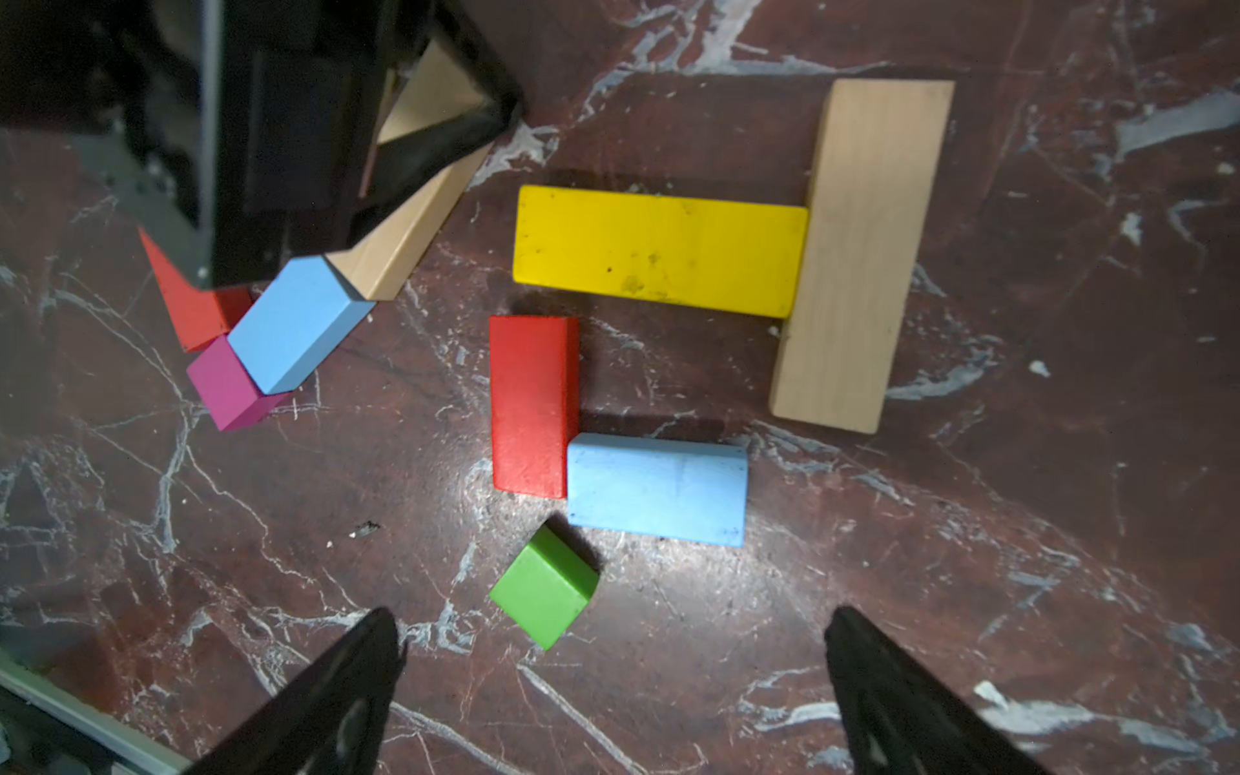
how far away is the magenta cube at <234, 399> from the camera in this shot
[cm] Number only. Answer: 18.6
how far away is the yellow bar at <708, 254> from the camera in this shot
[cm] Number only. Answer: 13.3
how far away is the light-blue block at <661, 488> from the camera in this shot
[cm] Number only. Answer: 14.6
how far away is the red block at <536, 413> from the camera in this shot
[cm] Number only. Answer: 15.3
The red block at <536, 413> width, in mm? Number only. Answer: 31
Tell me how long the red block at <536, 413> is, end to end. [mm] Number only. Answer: 59
